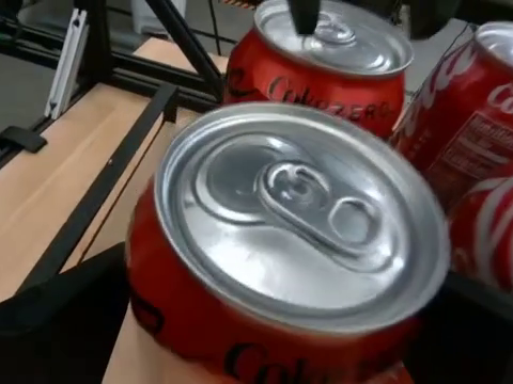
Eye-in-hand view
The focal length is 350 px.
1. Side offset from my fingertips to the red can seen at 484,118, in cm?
right 8 centimeters
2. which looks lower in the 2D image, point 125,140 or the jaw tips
the jaw tips
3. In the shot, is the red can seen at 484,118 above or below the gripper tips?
above
